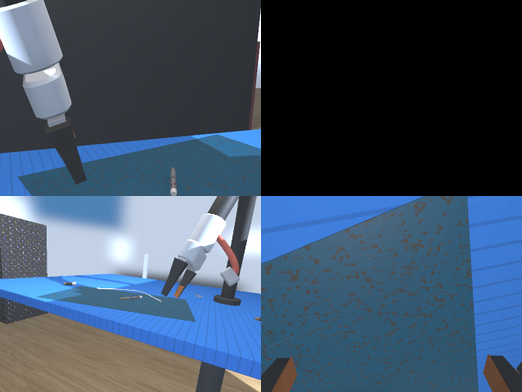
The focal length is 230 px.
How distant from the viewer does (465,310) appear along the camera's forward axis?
17.0cm

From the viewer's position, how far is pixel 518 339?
224mm

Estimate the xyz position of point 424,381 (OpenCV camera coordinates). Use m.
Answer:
(0.039, 0.101, 0.255)

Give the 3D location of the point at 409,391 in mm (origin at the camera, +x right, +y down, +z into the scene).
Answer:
(22, 116, 265)

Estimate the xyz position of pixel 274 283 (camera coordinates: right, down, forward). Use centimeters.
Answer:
(-6.1, -0.6, 11.9)

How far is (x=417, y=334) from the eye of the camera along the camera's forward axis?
0.181m

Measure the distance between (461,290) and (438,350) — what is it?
7.7 centimetres

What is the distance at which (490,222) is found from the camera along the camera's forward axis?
11.9cm

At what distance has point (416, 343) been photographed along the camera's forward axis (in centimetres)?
19.0

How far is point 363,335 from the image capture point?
167 millimetres

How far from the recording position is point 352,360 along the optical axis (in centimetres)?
19.0

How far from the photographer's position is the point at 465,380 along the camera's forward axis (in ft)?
0.901

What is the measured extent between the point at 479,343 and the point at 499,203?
0.140 m

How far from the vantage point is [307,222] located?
100 mm
